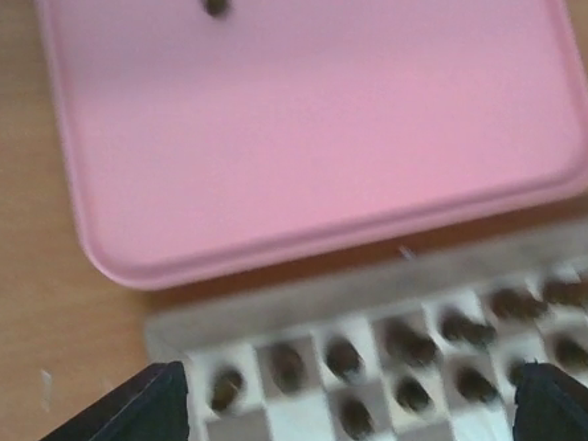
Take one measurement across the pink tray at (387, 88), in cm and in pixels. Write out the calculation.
Physical size ≈ 31.1 cm
Edges: (56, 109), (564, 7)
Size in pixels = √((564 − 56)² + (109 − 7)²) = 518 px
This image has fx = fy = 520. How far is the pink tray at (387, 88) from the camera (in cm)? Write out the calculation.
Depth = focal length × physical size / size in pixels = 520 × 31.1 / 518 = 31.2 cm
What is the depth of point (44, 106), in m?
0.285
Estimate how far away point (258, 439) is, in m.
0.256
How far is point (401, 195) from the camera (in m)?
0.307
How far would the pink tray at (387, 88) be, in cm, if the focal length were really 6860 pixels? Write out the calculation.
Depth = focal length × physical size / size in pixels = 6860 × 31.1 / 518 = 411.9 cm
